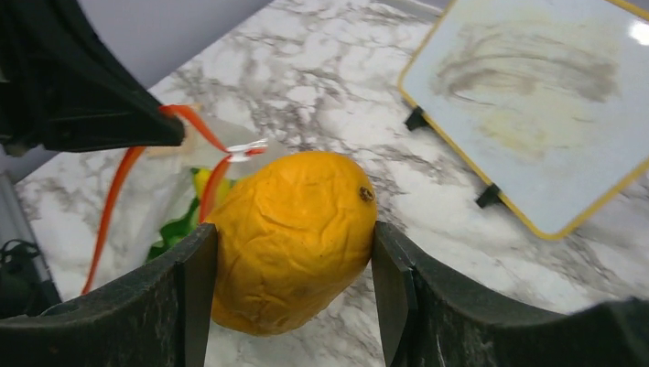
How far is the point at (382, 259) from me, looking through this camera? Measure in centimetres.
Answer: About 12.4 centimetres.
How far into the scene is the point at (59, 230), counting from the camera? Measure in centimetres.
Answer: Roughly 58.9 centimetres from the viewpoint.
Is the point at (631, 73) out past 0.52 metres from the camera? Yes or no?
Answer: no
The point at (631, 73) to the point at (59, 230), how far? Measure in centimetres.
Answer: Estimated: 73.8 centimetres.
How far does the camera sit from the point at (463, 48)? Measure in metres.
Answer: Around 0.493 metres.
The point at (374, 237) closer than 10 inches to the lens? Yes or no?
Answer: yes
